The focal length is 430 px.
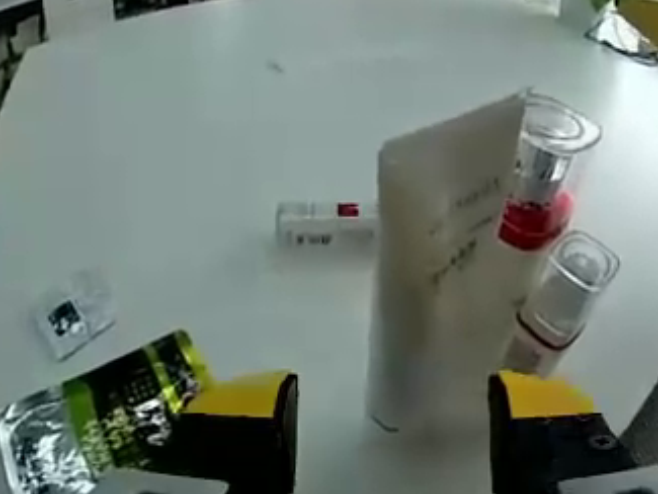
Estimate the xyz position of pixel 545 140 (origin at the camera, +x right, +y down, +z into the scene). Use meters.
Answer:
(0.077, -0.036, 0.134)

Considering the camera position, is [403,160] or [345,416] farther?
[345,416]

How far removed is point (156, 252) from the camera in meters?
0.321

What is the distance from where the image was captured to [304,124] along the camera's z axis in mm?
464

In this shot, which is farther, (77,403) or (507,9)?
(507,9)

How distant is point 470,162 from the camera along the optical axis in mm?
108

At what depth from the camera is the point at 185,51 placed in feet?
2.160

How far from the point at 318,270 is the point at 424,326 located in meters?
0.175

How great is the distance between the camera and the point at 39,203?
0.362 metres

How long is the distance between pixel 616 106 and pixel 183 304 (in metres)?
0.657

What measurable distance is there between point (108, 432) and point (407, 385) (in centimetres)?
17.7

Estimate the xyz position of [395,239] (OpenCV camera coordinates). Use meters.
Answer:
(0.018, -0.002, 0.112)

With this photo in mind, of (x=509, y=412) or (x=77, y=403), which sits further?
(x=77, y=403)

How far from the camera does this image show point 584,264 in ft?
0.482

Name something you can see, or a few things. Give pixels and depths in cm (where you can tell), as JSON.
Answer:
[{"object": "small square packet", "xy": [79, 316], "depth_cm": 27.2}, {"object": "smaller white bottle", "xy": [559, 300], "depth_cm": 15.4}, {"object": "tall white tube", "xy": [438, 256], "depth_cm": 11.8}, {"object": "red band", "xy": [322, 221]}, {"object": "red-collared bottle", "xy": [545, 171], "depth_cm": 14.4}, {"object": "white bench", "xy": [185, 114], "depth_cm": 48.4}]

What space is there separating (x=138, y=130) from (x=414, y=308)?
44.1cm

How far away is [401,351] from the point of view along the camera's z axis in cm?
15.1

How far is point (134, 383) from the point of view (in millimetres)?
238
